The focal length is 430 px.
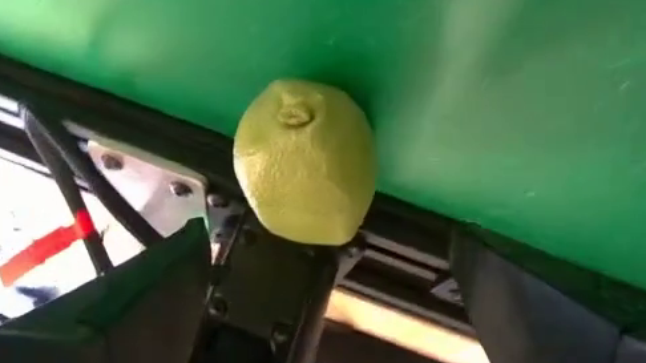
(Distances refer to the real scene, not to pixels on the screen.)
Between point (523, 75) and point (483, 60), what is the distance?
0.038ft

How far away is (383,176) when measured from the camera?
6.73 inches

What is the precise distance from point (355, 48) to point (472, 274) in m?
0.069

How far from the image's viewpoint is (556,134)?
13.5 centimetres

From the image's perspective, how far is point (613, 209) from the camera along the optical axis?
154 millimetres

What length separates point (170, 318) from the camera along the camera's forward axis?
80mm

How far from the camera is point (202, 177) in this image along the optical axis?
16.6cm

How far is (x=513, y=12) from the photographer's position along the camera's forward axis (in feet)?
0.348

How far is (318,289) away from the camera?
0.169m

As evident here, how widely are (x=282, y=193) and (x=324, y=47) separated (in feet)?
0.149

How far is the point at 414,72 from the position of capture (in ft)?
0.419

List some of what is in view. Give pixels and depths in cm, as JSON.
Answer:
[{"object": "lime", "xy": [303, 162], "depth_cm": 11.9}]

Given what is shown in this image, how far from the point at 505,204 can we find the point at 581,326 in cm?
10.3

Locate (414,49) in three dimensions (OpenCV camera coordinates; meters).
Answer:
(0.025, -0.037, 0.122)

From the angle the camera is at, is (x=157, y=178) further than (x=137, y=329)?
Yes

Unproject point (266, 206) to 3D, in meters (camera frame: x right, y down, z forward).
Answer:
(-0.017, 0.007, 0.127)

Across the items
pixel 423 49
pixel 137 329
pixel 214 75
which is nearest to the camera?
pixel 137 329

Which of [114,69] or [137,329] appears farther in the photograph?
[114,69]
